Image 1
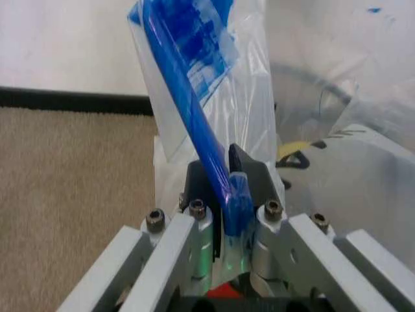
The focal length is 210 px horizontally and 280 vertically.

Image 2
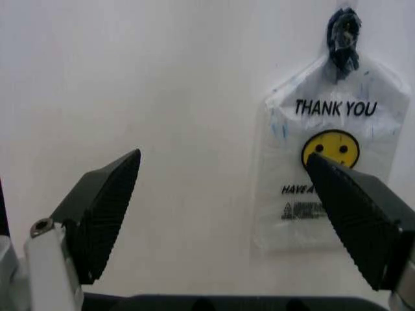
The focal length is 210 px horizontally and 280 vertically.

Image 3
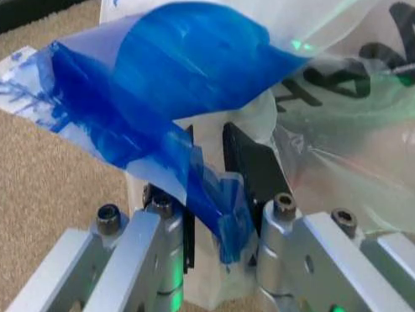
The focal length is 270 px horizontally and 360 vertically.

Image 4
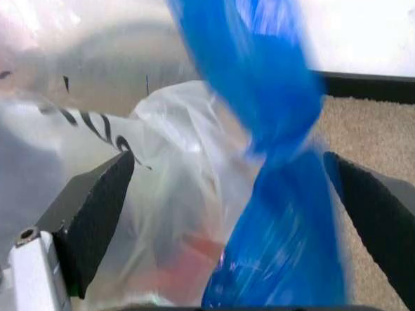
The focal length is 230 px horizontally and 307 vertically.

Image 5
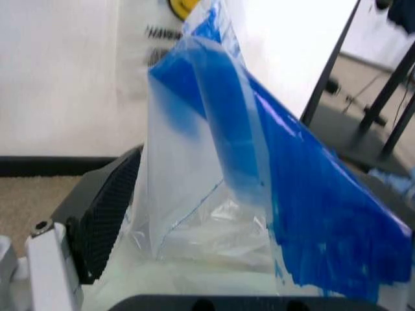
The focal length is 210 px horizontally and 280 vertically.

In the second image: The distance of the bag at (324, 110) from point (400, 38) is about 190 mm.
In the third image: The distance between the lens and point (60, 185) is 375 mm.
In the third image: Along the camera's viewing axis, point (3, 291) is 317 mm out.
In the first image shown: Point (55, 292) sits 354 mm from the camera.
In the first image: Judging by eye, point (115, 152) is 532 mm from the camera.
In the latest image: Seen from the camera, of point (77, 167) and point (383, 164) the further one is point (383, 164).
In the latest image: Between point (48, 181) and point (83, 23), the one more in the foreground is point (83, 23).
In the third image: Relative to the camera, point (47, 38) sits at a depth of 468 mm.
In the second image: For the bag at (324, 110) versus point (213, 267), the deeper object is point (213, 267).
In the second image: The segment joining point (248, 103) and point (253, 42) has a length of 97 mm.
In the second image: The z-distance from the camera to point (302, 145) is 472 mm.
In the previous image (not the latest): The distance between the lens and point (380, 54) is 456 mm.
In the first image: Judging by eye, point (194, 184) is 107 mm from the camera.
